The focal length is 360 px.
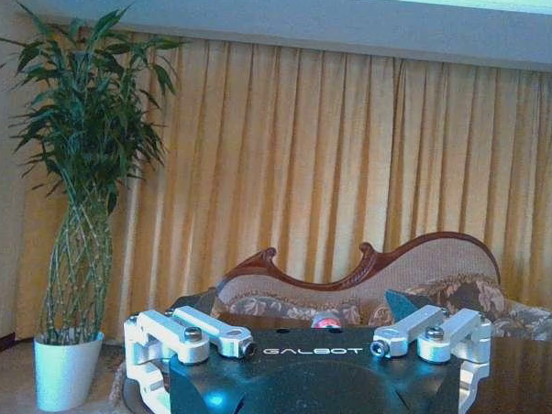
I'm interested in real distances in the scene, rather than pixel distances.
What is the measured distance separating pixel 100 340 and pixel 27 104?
1.709 meters

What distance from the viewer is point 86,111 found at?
186.5 cm

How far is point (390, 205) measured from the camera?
2.669m

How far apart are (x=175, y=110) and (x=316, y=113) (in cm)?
104.1

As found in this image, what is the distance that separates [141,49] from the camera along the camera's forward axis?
2.038 meters

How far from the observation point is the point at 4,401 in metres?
1.893

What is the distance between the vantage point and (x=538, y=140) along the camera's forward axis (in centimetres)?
271.1

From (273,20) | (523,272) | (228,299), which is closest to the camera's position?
(228,299)

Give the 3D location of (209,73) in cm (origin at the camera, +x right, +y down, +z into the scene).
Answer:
(-49.0, -98.7, 269.7)

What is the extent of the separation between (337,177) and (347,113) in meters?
0.485

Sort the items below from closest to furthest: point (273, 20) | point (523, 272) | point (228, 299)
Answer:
point (228, 299) → point (273, 20) → point (523, 272)

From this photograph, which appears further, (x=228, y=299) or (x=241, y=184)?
(x=241, y=184)

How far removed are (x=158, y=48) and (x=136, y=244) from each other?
1344 millimetres

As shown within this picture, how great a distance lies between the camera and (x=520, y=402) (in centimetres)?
56.5

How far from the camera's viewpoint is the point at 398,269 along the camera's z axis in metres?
2.080

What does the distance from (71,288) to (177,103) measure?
144.5 cm

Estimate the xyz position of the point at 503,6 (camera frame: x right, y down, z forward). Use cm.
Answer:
(120.4, -105.9, 189.1)

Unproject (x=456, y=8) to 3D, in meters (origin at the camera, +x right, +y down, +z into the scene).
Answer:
(0.965, -1.063, 1.921)

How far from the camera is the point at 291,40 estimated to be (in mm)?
2585

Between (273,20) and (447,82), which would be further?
(447,82)

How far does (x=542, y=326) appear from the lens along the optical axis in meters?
1.445

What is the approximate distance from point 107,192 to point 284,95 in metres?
1.406

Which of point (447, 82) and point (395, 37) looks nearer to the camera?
point (395, 37)
